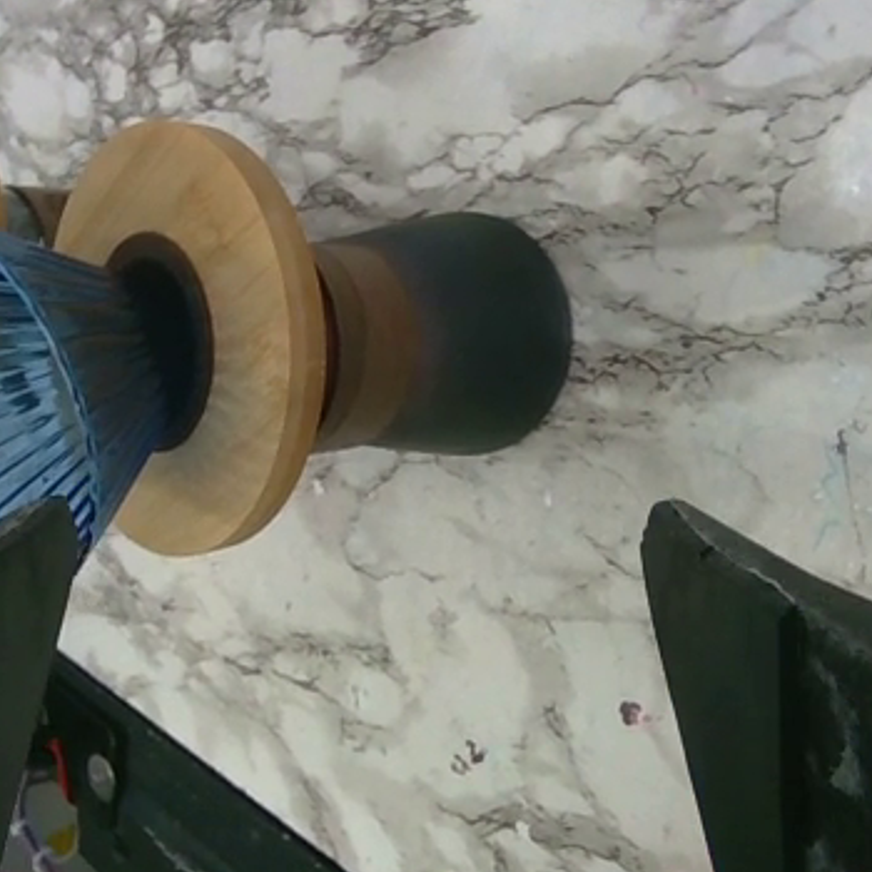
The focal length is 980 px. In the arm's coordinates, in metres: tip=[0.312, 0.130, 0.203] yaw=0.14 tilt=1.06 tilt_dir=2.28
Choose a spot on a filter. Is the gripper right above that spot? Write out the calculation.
Filter: pixel (6, 392)
Spot straight below the gripper: (832, 431)
Gap right in the image ≈ -0.149 m
Gap up in the image ≈ 0.017 m
Image right, in the arm's axes = (cos(yaw), sin(yaw)) = (cos(0.14), sin(0.14)) = (0.990, 0.140)
Image up, in the arm's axes = (-sin(yaw), cos(yaw)) = (-0.140, 0.990)
Move = gap right · image right + gap up · image up = -0.149 · (0.990, 0.140) + 0.017 · (-0.140, 0.990) = (-0.150, -0.004) m
New position = tip + move = (0.312, 0.130) + (-0.150, -0.004) = (0.162, 0.126) m
Length of the move = √((-0.150)² + (-0.004)²) = 0.150 m
Lined up (within 0.02 m)? 0.150 ≥ 0.02, so no
